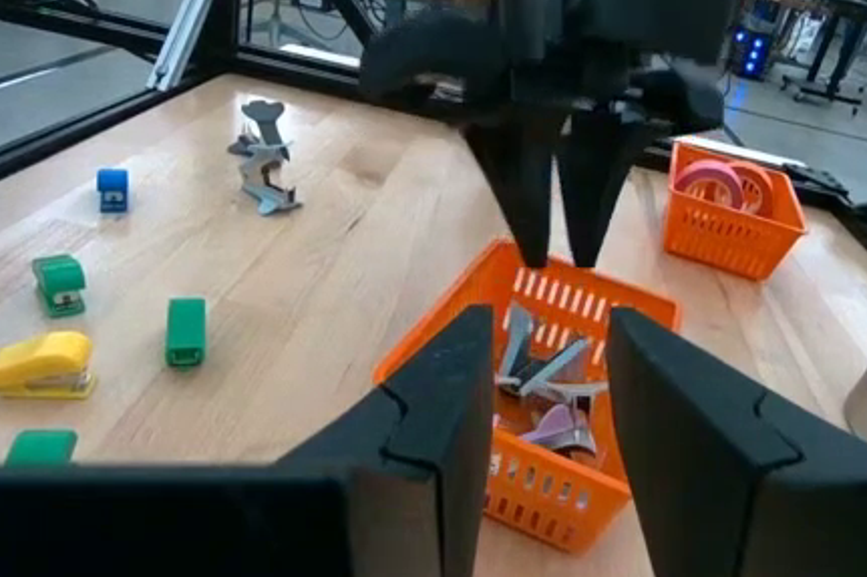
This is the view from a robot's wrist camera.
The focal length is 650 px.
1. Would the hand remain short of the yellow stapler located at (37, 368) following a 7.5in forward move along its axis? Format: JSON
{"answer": false}
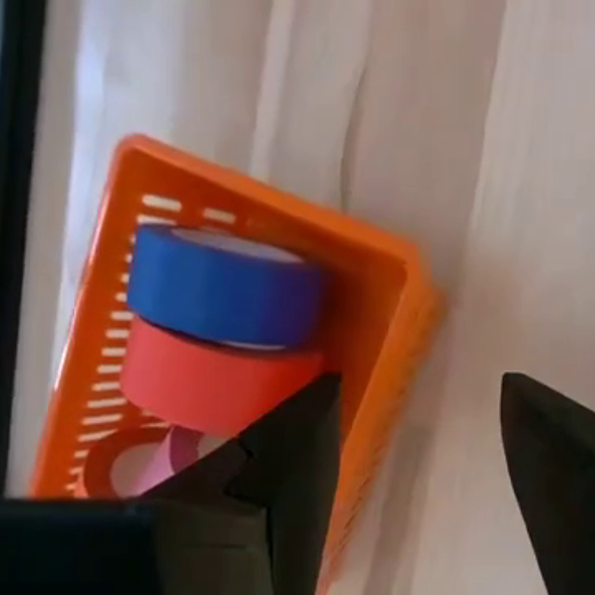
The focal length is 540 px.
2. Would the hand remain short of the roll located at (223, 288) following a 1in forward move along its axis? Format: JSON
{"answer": true}
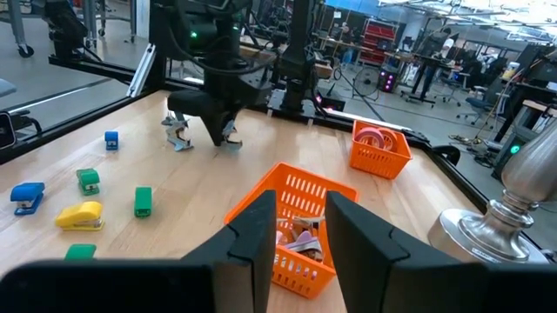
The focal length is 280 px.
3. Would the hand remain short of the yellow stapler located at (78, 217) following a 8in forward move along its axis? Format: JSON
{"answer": false}
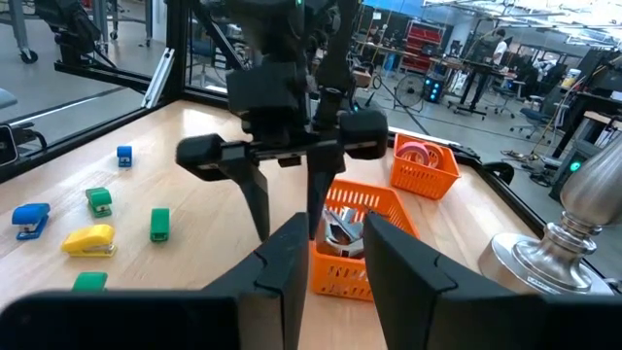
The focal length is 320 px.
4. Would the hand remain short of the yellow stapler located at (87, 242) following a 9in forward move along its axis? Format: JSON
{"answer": false}
